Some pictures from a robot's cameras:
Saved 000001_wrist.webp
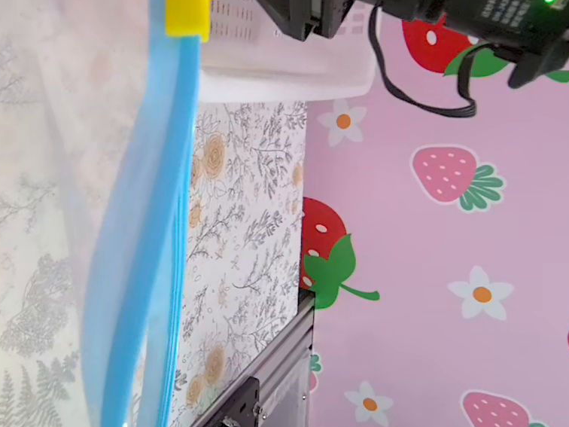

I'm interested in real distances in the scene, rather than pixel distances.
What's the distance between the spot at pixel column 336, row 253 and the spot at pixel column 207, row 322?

around 0.320 meters

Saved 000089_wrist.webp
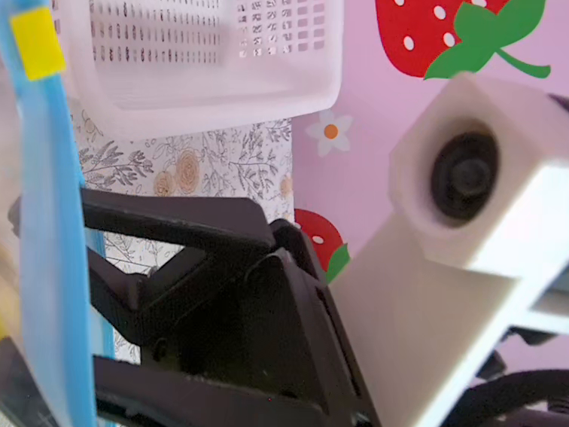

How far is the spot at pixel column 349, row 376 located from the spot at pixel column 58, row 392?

around 0.088 meters

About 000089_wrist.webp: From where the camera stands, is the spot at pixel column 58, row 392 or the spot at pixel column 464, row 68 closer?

the spot at pixel column 58, row 392

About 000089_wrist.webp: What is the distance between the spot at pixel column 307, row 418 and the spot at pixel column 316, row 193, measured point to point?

around 0.640 meters

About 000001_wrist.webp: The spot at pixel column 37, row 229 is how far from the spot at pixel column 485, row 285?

around 0.587 meters

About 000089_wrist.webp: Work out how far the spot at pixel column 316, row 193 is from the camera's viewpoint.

around 0.764 meters

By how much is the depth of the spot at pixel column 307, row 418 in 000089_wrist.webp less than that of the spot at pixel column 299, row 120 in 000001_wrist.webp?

0.534 meters

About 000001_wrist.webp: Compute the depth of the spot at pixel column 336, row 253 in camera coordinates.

around 0.787 meters

